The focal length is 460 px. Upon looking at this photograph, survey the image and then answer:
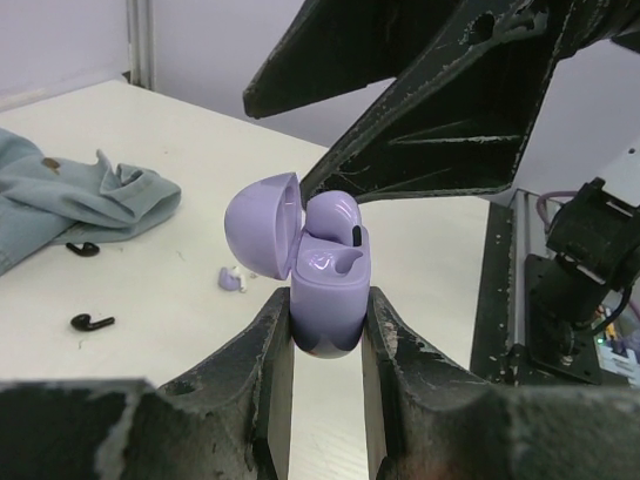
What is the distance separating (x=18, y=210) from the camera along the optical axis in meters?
0.43

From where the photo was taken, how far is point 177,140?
688mm

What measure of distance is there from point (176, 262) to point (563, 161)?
60.2 centimetres

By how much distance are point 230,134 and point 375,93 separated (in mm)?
247

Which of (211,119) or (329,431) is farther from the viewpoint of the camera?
(211,119)

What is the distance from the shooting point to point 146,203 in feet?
1.50

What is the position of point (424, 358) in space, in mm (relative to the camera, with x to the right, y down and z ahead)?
(20, 23, 88)

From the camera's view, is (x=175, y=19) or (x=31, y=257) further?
(x=175, y=19)

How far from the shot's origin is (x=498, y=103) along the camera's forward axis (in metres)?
0.16

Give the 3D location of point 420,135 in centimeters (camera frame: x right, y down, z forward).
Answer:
(3.5, -3.6, 15.7)

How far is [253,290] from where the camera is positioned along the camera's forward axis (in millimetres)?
454

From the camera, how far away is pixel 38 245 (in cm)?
43.6

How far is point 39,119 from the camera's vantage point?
662mm

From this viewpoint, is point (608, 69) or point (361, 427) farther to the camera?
point (608, 69)

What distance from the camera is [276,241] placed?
11.1 centimetres

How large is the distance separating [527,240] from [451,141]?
20.94 inches

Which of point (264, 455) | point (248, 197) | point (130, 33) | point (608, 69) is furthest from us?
point (130, 33)

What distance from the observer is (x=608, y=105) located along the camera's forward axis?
2.127 feet

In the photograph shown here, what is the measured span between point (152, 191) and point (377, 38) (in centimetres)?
31.7

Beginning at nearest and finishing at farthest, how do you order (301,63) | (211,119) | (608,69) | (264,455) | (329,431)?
(264,455), (301,63), (329,431), (608,69), (211,119)

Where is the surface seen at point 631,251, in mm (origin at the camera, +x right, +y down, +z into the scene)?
(282, 11, 402)

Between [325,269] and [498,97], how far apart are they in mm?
96

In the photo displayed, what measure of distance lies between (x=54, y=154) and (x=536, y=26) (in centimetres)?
61.8
